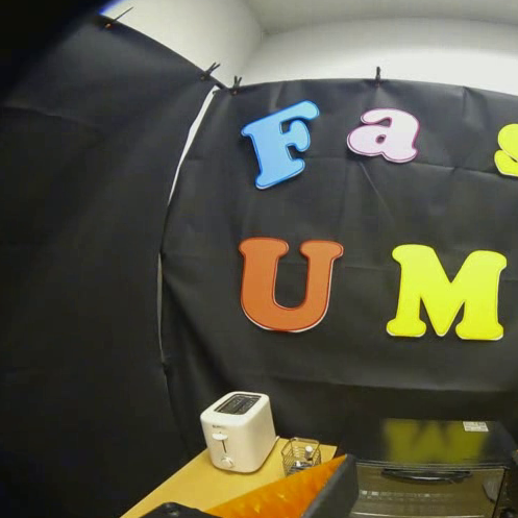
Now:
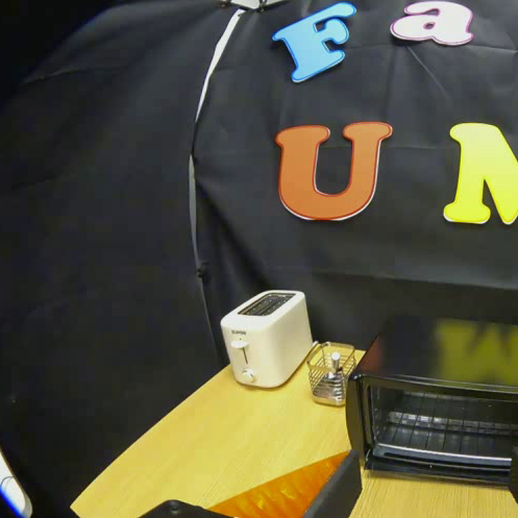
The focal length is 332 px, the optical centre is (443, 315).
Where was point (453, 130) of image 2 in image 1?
[395, 252]
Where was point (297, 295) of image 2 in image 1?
[262, 397]
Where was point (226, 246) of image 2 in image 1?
[191, 346]
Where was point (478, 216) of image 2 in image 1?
[416, 330]
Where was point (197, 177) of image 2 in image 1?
[164, 273]
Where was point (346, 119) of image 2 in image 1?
[303, 235]
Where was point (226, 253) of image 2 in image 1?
[191, 353]
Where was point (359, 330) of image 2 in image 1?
[316, 429]
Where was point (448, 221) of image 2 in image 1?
[390, 335]
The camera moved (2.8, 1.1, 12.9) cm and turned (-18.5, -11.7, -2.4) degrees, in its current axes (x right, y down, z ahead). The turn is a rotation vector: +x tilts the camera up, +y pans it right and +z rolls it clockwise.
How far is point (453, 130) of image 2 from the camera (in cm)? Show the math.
Same point in image 1: (395, 252)
Lens distortion: too large to triangulate
Depth by eye ≈ 65.6 cm
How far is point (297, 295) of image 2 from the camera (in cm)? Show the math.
Same point in image 1: (262, 397)
Lens distortion: too large to triangulate
Depth by eye ≈ 64.8 cm
